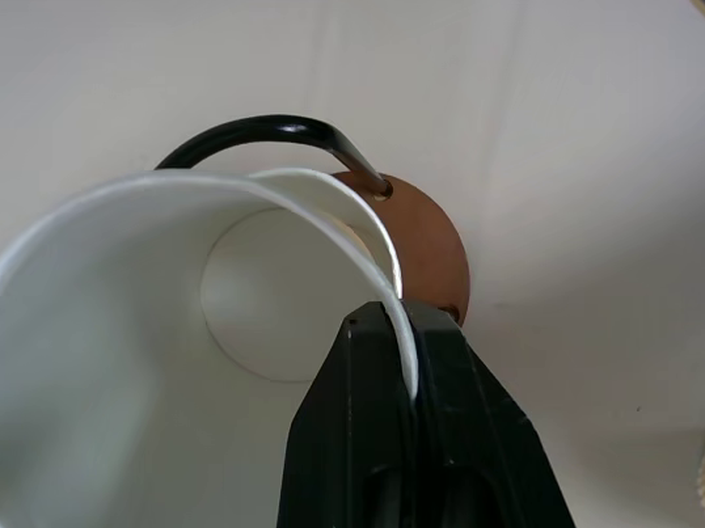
(1) Report the depth value at the point at x=691, y=3. Answer in cm. Just the number.
Solution: 23.5
(2) What's the depth to the point at x=416, y=388, in cm? Just the number.
Solution: 6.9
(3) Farther one, the point at x=568, y=184 or the point at x=427, y=442?
Solution: point at x=568, y=184
(4) Estimate depth: the point at x=505, y=409. Answer in cm. Just the number.
Solution: 6.4
